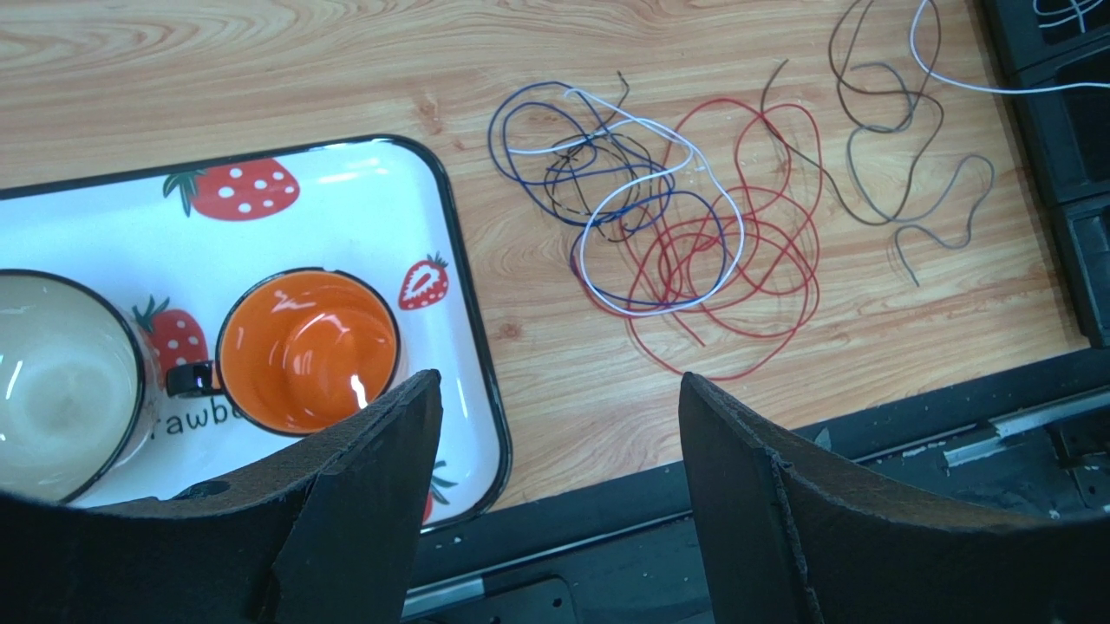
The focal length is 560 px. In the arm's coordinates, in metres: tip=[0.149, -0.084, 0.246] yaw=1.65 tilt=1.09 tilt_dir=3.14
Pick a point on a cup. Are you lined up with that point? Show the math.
Cup: pixel (302, 367)
Spot straight below the gripper: (504, 416)
Gap right in the picture ≈ -0.127 m
Gap up in the picture ≈ 0.027 m
Picture right, in the arm's axes = (cos(yaw), sin(yaw)) = (cos(1.65), sin(1.65)) = (-0.079, 0.997)
Picture up, in the arm's axes = (-sin(yaw), cos(yaw)) = (-0.997, -0.079)
Move = gap right × picture right + gap up × picture up = -0.127 × (-0.079, 0.997) + 0.027 × (-0.997, -0.079) = (-0.017, -0.129) m
New position = tip + move = (0.149, -0.084) + (-0.017, -0.129) = (0.132, -0.213) m
Length of the move = √((-0.017)² + (-0.129)²) = 0.130 m
Lined up (within 0.02 m)? 0.130 ≥ 0.02, so no
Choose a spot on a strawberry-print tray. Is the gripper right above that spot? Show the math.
Strawberry-print tray: pixel (171, 237)
Spot straight below the gripper: (504, 416)
Gap right in the picture ≈ -0.221 m
Gap up in the picture ≈ 0.110 m
Picture right, in the arm's axes = (cos(yaw), sin(yaw)) = (cos(1.65), sin(1.65)) = (-0.079, 0.997)
Picture up, in the arm's axes = (-sin(yaw), cos(yaw)) = (-0.997, -0.079)
Move = gap right × picture right + gap up × picture up = -0.221 × (-0.079, 0.997) + 0.110 × (-0.997, -0.079) = (-0.092, -0.229) m
New position = tip + move = (0.149, -0.084) + (-0.092, -0.229) = (0.057, -0.313) m
Length of the move = √((-0.092)² + (-0.229)²) = 0.247 m
Lined up (within 0.02 m)? 0.247 ≥ 0.02, so no
